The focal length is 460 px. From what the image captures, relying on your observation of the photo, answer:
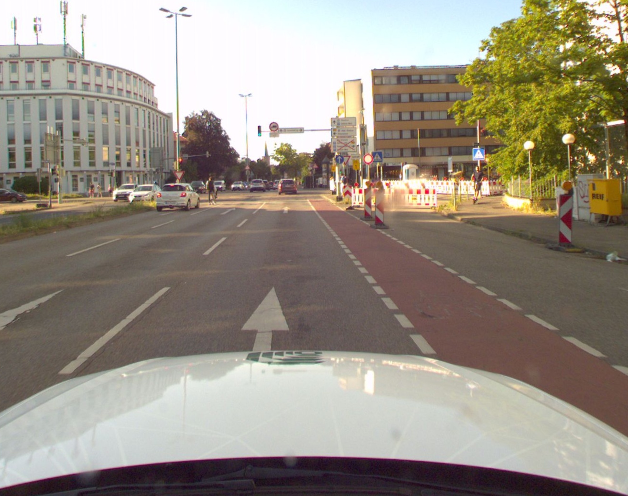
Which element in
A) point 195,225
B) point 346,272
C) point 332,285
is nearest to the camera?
point 332,285

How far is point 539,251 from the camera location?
1031 centimetres

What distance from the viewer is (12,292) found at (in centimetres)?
659

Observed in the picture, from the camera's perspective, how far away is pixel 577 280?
293 inches

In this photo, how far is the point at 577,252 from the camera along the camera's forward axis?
33.5 feet

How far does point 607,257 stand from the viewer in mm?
9397

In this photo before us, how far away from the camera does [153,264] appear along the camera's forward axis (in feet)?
28.8

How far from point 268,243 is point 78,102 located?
69.6 metres

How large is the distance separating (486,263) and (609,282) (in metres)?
1.92

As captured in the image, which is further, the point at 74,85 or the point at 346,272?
the point at 74,85

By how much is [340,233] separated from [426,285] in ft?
21.3

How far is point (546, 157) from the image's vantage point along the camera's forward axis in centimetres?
2086

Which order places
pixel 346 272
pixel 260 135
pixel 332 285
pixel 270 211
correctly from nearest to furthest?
pixel 332 285 < pixel 346 272 < pixel 270 211 < pixel 260 135

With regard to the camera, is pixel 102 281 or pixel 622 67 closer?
pixel 102 281

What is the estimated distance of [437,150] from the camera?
72.6 meters

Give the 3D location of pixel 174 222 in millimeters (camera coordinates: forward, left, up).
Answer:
(17671, 5464, 982)

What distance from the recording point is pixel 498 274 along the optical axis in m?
7.79

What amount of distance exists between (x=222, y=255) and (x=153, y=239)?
13.0ft

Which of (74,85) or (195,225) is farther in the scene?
(74,85)

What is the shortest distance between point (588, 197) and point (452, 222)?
4082 mm

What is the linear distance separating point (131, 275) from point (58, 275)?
4.44 feet

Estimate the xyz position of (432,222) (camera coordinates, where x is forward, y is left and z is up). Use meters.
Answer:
(16.72, -4.09, 0.95)

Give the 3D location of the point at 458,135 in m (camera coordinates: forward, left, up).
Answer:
(72.60, -22.28, 17.49)
